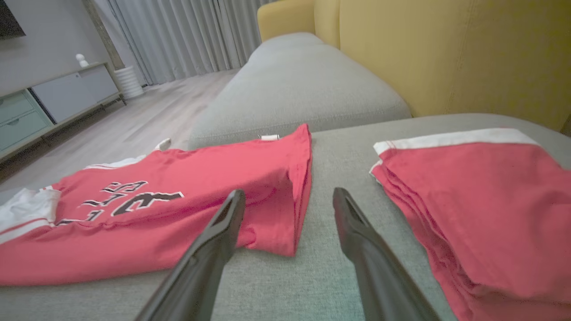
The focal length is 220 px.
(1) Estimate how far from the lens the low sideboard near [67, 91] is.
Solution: Roughly 6.1 ft.
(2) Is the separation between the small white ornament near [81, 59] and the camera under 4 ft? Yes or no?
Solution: No.
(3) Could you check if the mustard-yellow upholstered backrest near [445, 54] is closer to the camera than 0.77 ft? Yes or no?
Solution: No.
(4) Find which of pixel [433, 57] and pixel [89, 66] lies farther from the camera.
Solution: Pixel [89, 66].
